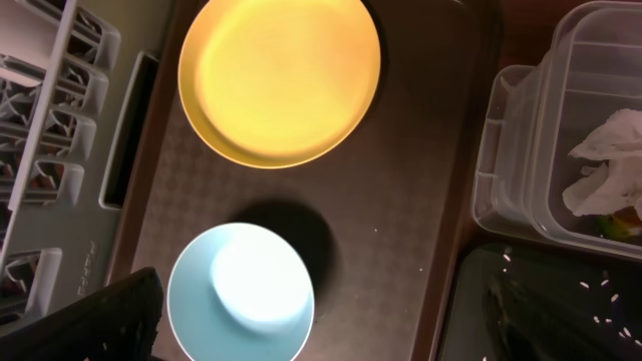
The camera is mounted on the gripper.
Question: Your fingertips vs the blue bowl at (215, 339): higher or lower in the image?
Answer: Higher

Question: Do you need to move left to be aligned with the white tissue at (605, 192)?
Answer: No

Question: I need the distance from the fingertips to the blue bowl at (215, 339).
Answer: ~21.3 centimeters

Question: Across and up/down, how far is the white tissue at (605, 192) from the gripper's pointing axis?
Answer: Right 19.8 centimeters, down 3.0 centimeters

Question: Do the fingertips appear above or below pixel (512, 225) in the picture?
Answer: Below

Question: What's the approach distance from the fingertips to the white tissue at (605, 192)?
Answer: ~12.9 centimeters

